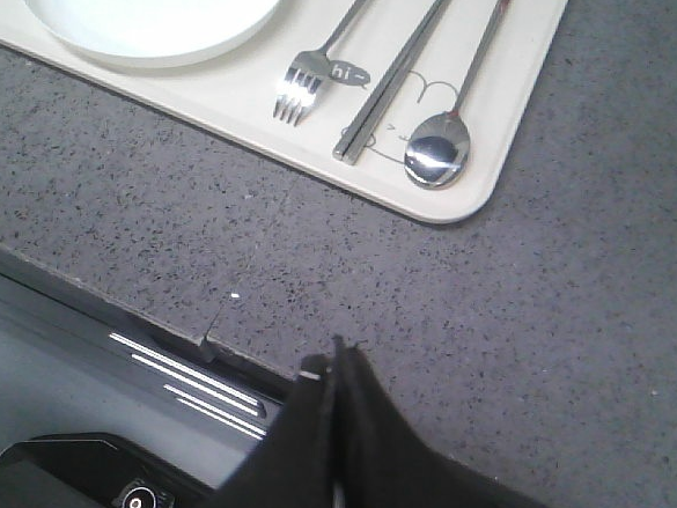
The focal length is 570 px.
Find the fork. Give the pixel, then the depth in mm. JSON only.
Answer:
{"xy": [307, 74], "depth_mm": 352}

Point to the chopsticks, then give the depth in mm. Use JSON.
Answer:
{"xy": [394, 82], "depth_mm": 368}

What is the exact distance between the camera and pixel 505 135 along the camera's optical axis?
0.352 metres

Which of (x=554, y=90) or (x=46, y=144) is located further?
(x=554, y=90)

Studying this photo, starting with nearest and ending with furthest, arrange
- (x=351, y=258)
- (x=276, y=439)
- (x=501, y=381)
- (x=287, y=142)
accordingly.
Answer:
(x=276, y=439) → (x=501, y=381) → (x=351, y=258) → (x=287, y=142)

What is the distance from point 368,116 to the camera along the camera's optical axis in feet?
1.163

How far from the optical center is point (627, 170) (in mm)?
351

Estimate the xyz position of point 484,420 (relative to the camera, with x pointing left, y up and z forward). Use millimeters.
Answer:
(-71, -82, 285)

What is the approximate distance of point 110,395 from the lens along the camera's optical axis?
3.441ft

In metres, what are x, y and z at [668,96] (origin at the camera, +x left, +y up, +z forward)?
(-0.215, 0.103, 0.377)

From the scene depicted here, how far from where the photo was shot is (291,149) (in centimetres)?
34.3

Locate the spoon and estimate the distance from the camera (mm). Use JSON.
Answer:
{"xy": [446, 144], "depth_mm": 334}

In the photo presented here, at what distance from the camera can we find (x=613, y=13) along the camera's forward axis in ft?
1.335

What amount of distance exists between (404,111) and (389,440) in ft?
0.998

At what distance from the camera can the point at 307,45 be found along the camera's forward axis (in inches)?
14.84

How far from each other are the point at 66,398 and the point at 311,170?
0.913 metres

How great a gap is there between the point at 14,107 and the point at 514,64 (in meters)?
0.319

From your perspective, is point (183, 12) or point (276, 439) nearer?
point (276, 439)

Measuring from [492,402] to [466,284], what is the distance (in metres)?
0.063

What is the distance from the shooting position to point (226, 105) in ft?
1.160
